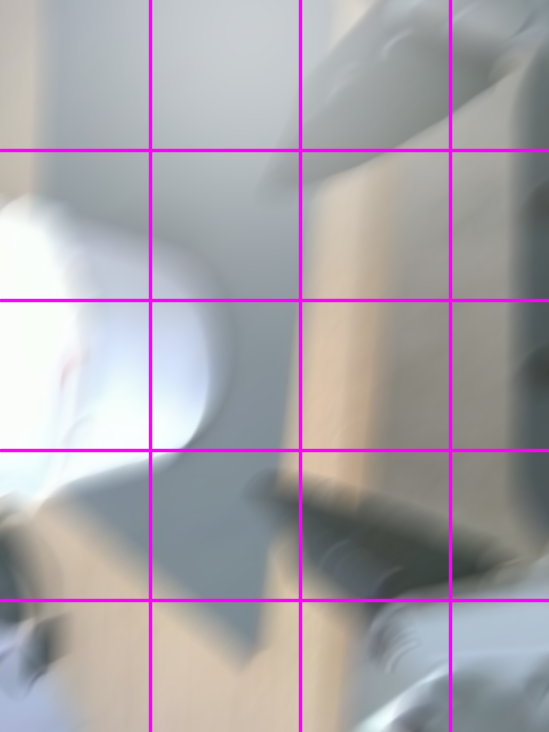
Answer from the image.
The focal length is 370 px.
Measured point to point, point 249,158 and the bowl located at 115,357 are 17cm apart.
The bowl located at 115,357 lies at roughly 23cm from the camera.
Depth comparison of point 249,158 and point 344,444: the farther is point 249,158.
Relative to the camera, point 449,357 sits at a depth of 99cm.
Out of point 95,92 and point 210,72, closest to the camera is point 210,72.
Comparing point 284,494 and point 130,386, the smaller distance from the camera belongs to point 284,494.
